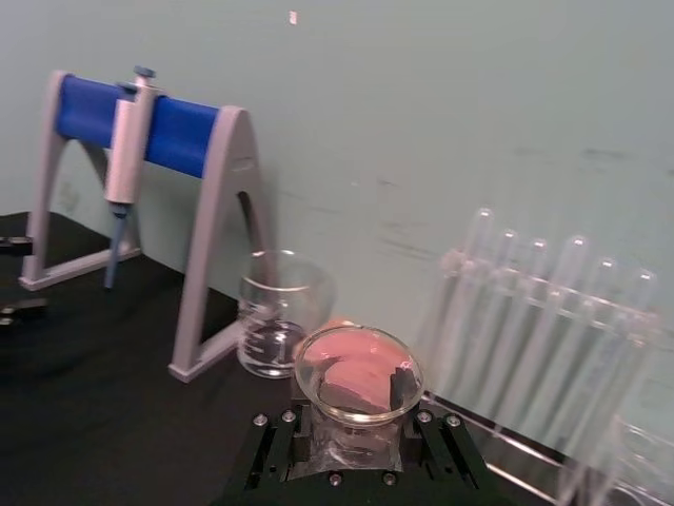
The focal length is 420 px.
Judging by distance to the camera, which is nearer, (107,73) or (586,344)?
(586,344)

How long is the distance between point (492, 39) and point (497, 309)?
0.24m

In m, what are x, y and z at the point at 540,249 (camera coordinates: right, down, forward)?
(0.180, -0.003, 0.360)

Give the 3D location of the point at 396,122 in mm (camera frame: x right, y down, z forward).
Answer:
(59, -125, 397)

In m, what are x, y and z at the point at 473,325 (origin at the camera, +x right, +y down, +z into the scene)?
(0.140, 0.072, 0.416)

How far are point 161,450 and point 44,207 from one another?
1.193ft

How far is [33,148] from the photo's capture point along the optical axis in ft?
2.52

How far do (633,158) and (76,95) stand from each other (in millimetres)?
570

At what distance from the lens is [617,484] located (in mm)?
347

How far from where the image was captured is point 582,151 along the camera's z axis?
0.32 m

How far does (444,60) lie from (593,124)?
0.13 m

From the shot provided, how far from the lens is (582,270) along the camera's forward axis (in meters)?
0.35

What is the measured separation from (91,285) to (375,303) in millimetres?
399

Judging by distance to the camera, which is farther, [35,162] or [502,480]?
[35,162]

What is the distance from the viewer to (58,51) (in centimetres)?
63.5

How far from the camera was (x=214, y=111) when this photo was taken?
397 millimetres

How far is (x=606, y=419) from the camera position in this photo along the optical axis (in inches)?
13.21

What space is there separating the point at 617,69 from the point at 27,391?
57.2 centimetres

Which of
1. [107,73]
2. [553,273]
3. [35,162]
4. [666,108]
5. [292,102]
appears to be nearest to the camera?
[666,108]

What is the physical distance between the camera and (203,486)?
33.2cm

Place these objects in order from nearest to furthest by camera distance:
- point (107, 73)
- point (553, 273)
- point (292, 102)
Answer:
point (553, 273), point (292, 102), point (107, 73)

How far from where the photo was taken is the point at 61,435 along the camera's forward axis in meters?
0.35
